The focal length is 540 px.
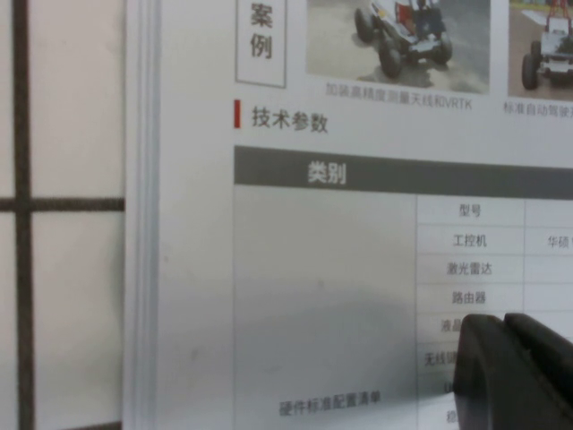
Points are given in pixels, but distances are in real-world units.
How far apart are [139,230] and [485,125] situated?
0.092m

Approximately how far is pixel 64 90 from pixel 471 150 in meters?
0.098

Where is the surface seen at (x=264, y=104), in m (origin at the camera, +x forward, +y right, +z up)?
(0.123, -0.004, 0.027)

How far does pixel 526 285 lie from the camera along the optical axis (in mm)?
141

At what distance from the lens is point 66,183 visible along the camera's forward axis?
4.39 inches

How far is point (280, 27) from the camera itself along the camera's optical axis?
4.95 inches

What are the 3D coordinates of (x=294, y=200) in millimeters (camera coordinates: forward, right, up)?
(126, 3, 5)

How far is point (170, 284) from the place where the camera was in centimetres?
11.6

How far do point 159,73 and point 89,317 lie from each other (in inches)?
2.12

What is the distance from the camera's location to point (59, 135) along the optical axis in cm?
11.2

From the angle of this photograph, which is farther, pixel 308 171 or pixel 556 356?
pixel 308 171

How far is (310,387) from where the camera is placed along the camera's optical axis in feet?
0.406

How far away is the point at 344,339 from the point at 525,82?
0.085 metres

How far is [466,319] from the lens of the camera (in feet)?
0.365

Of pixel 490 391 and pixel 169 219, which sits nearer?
pixel 490 391

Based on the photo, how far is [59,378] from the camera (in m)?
0.109

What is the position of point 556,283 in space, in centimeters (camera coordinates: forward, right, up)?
(14.3, 7.2, -1.6)

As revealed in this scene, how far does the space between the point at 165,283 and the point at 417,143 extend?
7.0 centimetres

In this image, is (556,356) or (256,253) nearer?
(556,356)

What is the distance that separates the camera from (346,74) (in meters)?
0.131

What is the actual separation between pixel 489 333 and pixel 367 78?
6.7 cm
